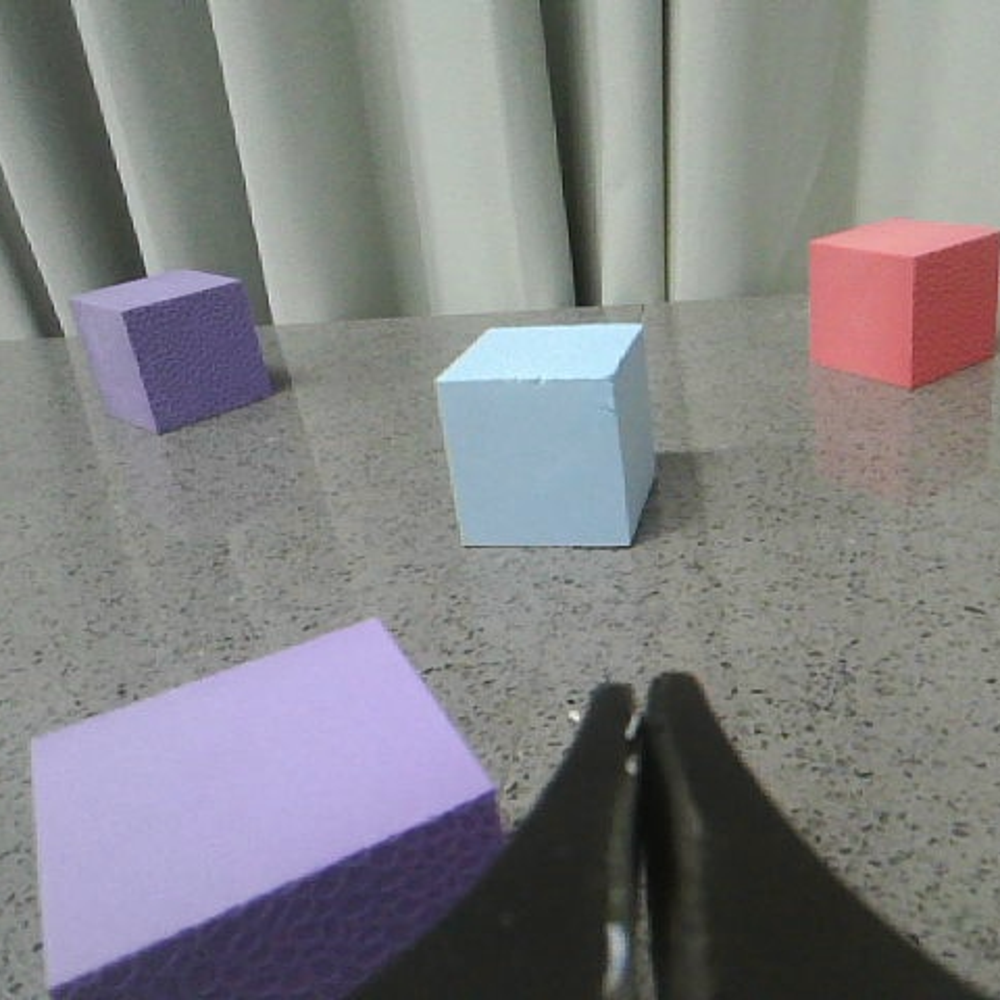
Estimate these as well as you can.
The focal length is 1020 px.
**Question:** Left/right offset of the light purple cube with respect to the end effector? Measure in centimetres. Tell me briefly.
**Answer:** 6.1 cm left or so.

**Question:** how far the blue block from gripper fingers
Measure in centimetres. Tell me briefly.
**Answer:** About 22.4 cm from the blue block.

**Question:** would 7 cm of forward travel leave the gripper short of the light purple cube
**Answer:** No

